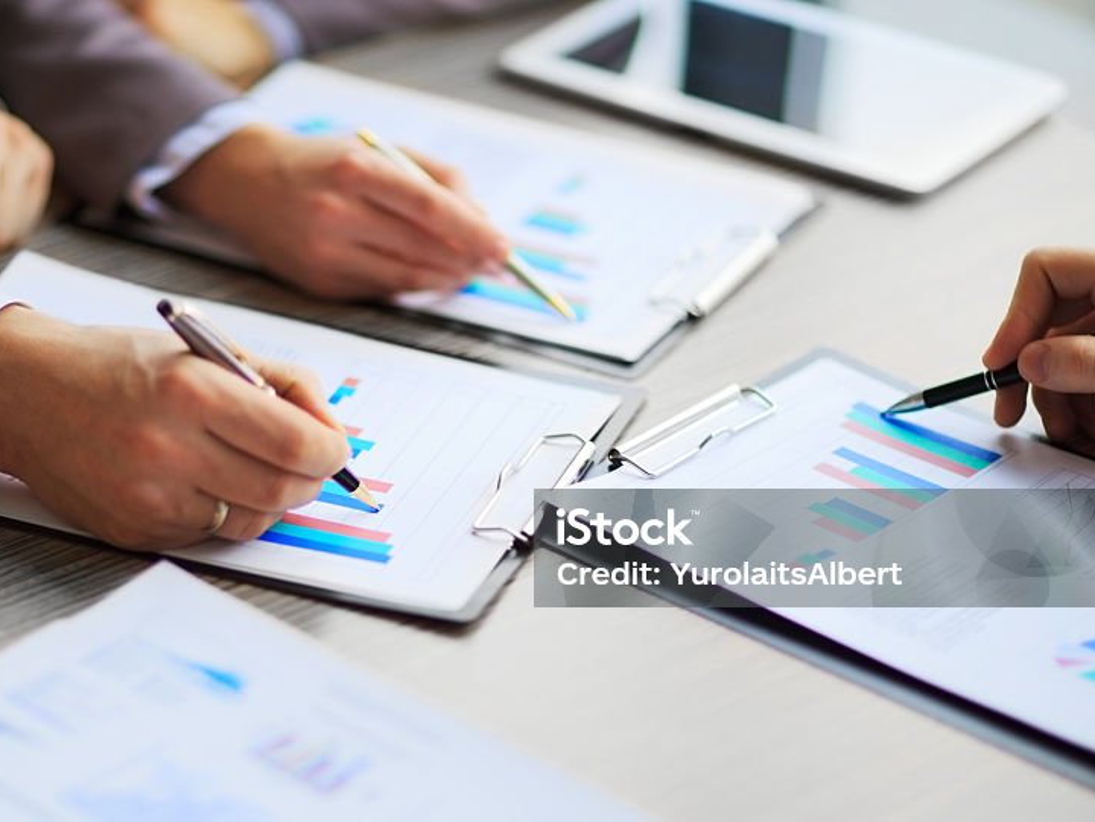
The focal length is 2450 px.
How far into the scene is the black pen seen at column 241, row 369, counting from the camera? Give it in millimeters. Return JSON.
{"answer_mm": 826}

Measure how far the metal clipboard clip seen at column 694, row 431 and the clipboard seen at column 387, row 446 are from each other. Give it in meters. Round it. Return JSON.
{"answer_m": 0.11}

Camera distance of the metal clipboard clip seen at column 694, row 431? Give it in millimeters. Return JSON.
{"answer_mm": 887}

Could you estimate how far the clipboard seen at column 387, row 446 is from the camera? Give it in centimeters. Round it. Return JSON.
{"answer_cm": 88}

